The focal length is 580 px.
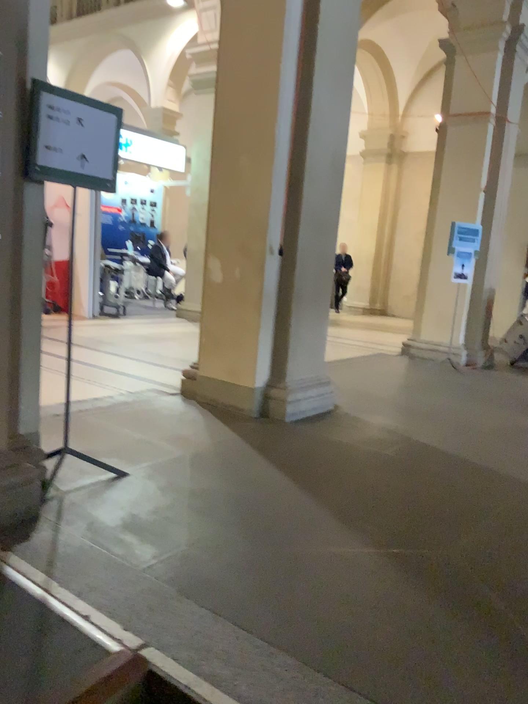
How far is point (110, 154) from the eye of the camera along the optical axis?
2795 mm

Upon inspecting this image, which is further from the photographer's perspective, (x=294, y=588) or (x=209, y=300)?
(x=209, y=300)

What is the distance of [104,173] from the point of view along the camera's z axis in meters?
2.79

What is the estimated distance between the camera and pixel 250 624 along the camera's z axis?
6.11 ft

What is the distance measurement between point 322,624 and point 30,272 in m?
1.88

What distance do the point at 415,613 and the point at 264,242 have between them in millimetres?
2787

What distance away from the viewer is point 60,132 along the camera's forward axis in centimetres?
257

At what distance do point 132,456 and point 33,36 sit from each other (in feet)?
6.92

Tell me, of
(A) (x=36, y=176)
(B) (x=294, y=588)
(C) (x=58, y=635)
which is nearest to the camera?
(C) (x=58, y=635)

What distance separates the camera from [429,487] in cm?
320

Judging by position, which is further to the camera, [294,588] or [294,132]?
[294,132]

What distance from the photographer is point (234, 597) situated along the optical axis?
6.59 ft

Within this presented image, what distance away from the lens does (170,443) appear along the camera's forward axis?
3.60m

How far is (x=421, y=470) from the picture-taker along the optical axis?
11.4 ft

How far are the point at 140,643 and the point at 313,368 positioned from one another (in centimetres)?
312

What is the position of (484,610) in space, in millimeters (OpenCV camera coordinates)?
(771, 918, 2057)

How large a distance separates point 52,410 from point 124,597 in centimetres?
216

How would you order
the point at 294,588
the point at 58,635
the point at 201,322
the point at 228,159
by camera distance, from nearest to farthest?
the point at 58,635, the point at 294,588, the point at 228,159, the point at 201,322

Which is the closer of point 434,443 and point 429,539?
point 429,539

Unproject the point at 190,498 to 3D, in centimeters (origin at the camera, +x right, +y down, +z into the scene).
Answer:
(-36, 71, 280)

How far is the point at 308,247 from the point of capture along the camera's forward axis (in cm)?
434

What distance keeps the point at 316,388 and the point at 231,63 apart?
2.50 m

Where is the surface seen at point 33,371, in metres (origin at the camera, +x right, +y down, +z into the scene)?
(-1.09, 0.10, 2.73)
